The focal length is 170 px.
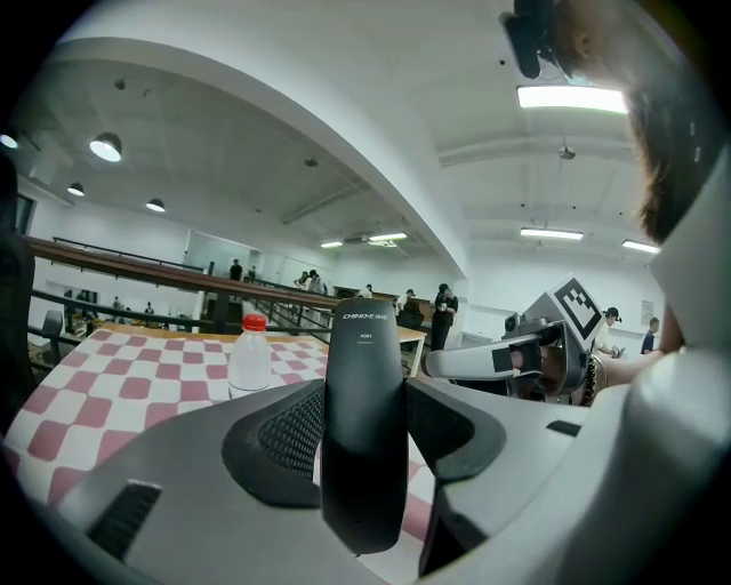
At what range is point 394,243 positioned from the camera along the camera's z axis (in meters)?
4.754

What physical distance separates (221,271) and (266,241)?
1.672 metres

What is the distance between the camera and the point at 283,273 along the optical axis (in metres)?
5.536

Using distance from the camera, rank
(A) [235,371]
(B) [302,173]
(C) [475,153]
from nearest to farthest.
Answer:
(A) [235,371] < (C) [475,153] < (B) [302,173]

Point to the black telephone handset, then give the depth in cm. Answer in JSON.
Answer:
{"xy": [363, 423], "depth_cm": 9.6}

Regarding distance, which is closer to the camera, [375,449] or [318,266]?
[375,449]

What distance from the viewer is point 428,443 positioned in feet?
0.259

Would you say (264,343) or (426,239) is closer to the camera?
(264,343)

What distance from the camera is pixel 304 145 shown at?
7.276ft

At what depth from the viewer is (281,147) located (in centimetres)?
225.6

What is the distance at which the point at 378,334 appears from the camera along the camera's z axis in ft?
0.408

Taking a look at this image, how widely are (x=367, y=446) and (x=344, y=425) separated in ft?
0.066

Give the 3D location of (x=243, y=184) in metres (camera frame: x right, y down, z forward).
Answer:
(-2.887, -2.648, 3.237)

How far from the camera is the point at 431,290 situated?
447.4 centimetres

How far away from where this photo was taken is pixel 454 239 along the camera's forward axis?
9.764ft

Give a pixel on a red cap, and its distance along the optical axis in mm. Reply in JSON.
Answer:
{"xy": [254, 323], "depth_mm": 211}

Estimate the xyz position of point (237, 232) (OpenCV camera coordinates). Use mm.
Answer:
(-3706, -1811, 4218)

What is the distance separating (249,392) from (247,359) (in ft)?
0.158

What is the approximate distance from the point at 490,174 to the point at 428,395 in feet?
11.363
